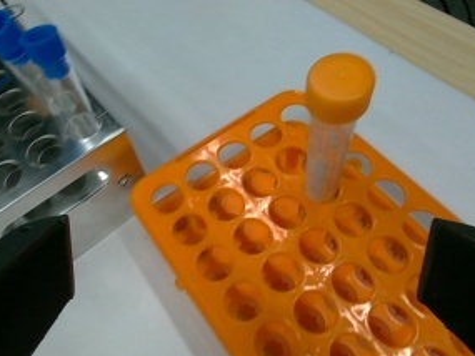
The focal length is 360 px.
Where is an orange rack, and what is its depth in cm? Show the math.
Location: (289, 275)
Endpoints: (227, 348), (449, 212)
Apparent size = √((449 - 227)² + (348 - 212)²) = 260 px
Real size ≈ 12.3 cm
Depth = focal length · real size / apparent size = 360 · 12.3 / 260 = 17.0 cm
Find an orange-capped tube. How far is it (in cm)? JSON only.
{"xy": [334, 125], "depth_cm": 11.8}
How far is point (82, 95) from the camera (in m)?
0.18
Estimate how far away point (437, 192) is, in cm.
22.9
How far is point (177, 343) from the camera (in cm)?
20.4
